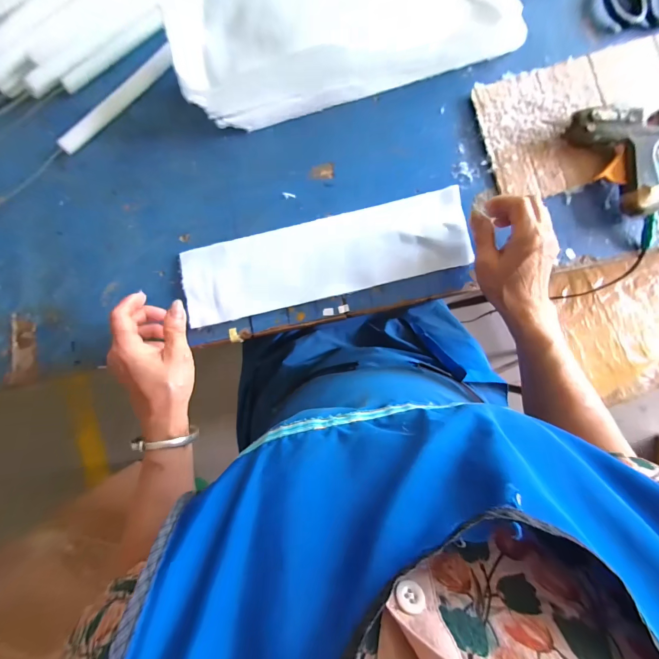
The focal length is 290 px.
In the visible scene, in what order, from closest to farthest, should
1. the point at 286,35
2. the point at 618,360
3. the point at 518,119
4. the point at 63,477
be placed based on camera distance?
the point at 286,35 < the point at 518,119 < the point at 618,360 < the point at 63,477

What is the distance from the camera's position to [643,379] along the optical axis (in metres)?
0.551

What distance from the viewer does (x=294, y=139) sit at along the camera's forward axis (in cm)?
35.8

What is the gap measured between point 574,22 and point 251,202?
453 millimetres

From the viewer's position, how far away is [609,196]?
352 millimetres

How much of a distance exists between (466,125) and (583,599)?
17.01 inches

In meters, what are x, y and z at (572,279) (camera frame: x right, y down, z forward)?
(0.480, -0.099, 0.580)

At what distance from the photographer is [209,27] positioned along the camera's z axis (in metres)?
0.292

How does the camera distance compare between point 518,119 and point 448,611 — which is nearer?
point 448,611

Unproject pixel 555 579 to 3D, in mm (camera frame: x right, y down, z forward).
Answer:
(104, 116, 135)

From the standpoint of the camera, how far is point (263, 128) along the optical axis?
14.03 inches

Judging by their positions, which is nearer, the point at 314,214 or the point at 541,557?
the point at 541,557

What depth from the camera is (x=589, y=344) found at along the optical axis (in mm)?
554

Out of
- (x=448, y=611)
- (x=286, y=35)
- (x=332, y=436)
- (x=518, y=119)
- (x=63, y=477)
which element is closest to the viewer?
(x=448, y=611)

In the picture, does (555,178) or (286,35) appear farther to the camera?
(555,178)

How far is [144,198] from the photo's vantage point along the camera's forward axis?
0.351 meters

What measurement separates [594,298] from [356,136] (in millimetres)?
552

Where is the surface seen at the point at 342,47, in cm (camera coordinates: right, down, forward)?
(1.4, -29.3, 30.5)

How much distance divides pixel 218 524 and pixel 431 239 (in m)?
0.337

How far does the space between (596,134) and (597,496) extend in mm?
382

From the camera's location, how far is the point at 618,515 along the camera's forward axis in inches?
6.08

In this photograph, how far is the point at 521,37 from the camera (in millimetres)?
343

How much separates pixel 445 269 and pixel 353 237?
116 millimetres
